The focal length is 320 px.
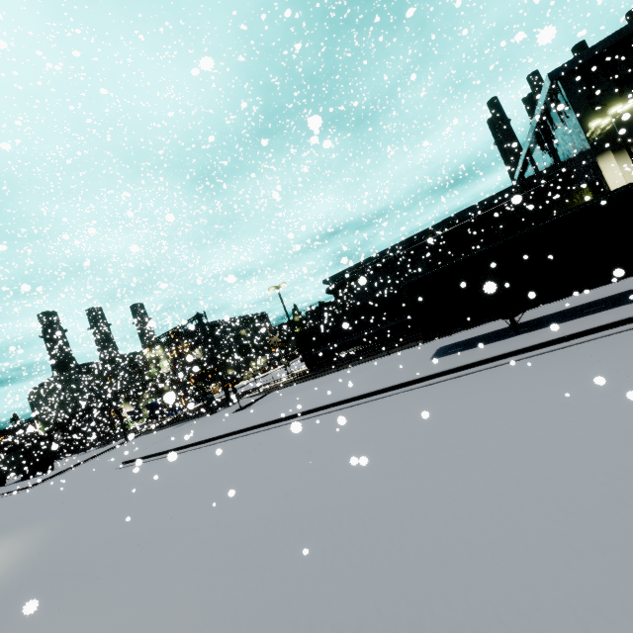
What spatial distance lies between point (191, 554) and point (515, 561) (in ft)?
19.0

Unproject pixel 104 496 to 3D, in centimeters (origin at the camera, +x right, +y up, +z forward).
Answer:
(-950, -804, 1417)

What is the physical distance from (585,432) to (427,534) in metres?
3.18

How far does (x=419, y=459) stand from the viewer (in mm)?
6406

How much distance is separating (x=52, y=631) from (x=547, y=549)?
7972 millimetres

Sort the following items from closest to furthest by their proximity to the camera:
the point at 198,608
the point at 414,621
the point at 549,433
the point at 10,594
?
the point at 414,621 → the point at 198,608 → the point at 549,433 → the point at 10,594

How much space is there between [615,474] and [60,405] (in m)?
84.9

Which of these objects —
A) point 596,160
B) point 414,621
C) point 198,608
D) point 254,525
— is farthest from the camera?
point 596,160

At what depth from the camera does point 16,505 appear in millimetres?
21609

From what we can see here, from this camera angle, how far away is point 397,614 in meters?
3.35

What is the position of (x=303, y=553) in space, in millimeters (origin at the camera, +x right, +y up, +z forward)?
(-193, -3418, 4566)

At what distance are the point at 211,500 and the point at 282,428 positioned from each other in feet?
16.9

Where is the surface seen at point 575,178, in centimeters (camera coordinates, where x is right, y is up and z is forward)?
(2628, 1402, 3216)

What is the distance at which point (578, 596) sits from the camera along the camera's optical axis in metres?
2.86

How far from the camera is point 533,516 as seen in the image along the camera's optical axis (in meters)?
3.91

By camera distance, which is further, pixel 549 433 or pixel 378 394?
pixel 378 394

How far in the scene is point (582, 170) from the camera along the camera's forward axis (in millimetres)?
29812

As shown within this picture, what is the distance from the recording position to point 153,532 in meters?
8.03

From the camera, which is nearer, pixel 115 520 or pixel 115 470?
pixel 115 520

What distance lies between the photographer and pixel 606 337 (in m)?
9.08

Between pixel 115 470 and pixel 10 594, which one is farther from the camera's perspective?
pixel 115 470

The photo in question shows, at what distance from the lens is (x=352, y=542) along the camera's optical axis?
4750 millimetres

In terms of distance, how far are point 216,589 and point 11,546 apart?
13043mm
